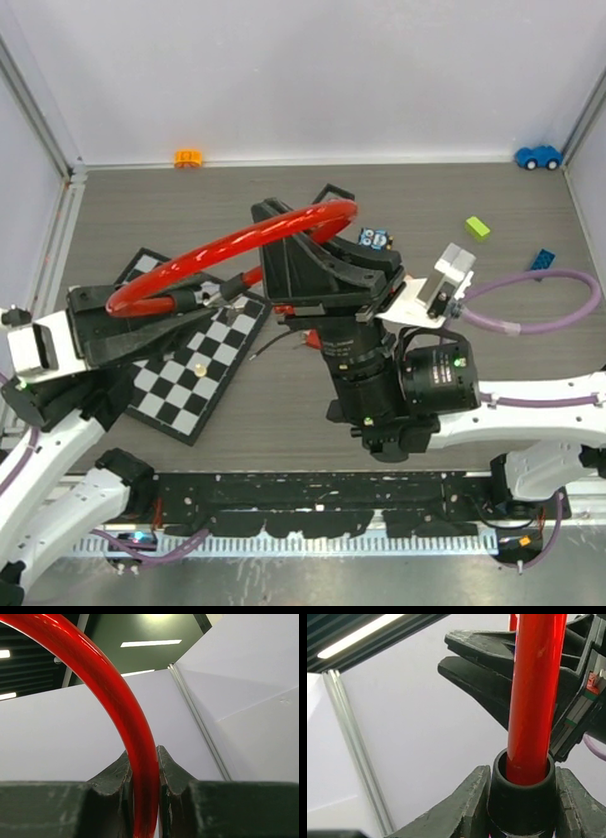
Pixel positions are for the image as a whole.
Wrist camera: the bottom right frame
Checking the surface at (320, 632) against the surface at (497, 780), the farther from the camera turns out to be the surface at (320, 632).
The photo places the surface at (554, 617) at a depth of 8.5 centimeters.
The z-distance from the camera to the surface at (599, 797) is 79.2 centimeters.
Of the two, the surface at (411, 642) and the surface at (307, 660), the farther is the surface at (307, 660).
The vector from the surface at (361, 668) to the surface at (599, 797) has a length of 73.3 centimeters.
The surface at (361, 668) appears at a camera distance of 107.9 centimeters.
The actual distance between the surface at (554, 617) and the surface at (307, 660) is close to 396.7 centimeters.
